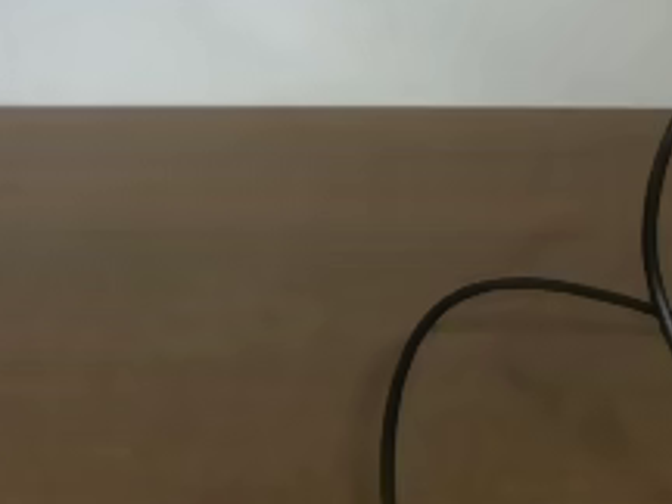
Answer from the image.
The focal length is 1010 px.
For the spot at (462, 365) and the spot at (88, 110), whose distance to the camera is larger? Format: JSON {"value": "spot at (88, 110)"}
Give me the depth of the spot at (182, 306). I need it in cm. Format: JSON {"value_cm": 45.9}
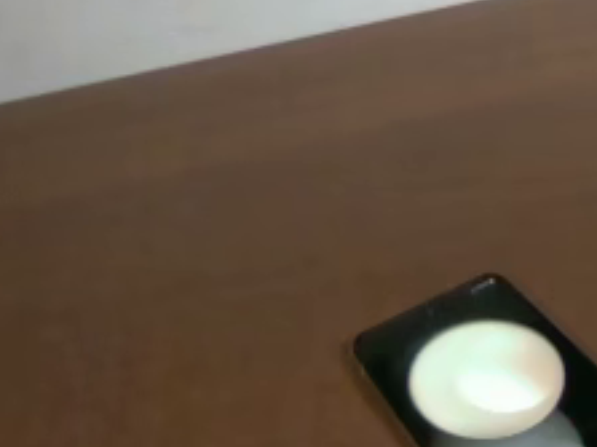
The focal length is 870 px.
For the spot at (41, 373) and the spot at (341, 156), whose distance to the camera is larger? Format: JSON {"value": "spot at (341, 156)"}
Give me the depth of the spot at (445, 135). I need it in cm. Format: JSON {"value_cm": 47.3}
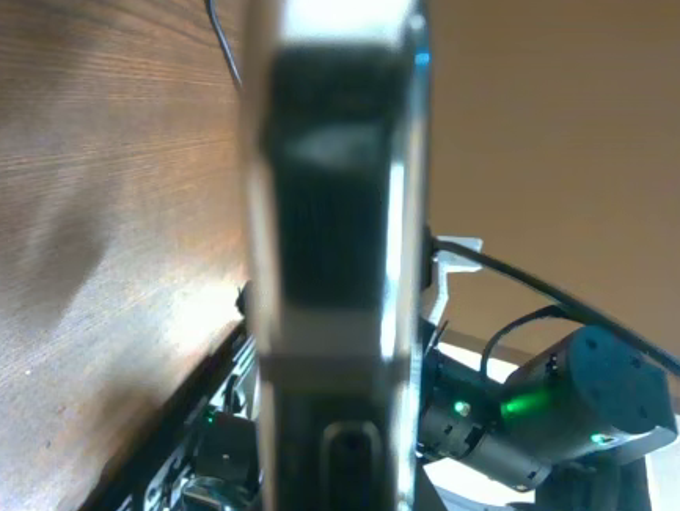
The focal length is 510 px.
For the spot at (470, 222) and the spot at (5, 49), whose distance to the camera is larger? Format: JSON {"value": "spot at (470, 222)"}
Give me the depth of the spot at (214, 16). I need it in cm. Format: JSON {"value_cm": 36.4}
